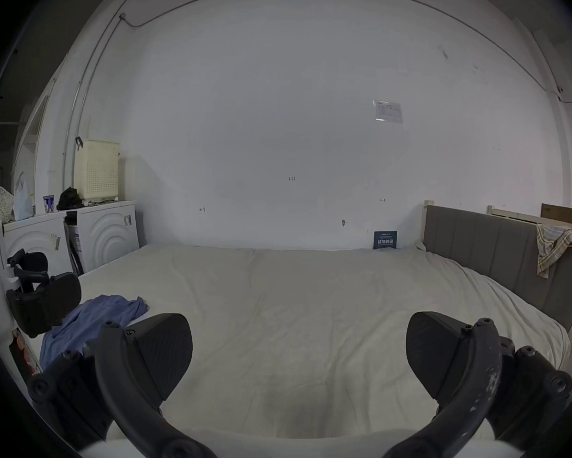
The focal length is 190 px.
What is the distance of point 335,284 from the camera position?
2.425 feet

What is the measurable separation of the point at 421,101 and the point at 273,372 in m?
1.76

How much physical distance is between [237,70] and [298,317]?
1573mm

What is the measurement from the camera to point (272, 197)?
123.0 centimetres

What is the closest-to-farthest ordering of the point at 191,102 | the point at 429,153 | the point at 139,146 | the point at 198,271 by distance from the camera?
the point at 198,271
the point at 429,153
the point at 191,102
the point at 139,146

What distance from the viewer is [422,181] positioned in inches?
43.62

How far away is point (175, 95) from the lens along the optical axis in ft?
3.76

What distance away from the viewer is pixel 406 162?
109.9cm

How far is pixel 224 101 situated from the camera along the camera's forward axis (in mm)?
1134

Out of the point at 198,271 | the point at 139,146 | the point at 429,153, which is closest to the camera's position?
the point at 198,271

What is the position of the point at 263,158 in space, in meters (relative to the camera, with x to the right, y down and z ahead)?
(-0.153, -0.457, 1.189)

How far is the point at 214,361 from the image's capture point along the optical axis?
0.36 meters

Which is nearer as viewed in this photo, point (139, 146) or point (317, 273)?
point (317, 273)

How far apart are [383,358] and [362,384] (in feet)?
0.30

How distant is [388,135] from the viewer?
107.9 centimetres

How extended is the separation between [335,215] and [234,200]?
2.215 feet

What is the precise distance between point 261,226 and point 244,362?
3.141ft

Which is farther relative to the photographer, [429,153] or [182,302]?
[429,153]

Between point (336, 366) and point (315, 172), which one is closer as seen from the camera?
point (336, 366)

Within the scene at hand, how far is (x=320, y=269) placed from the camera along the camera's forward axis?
889mm

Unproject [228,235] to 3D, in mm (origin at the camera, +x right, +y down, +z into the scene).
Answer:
(-397, 49, 1304)

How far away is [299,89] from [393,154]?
30.82 inches

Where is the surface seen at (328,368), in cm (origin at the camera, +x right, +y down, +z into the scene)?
(8.7, 31.1, 34.8)
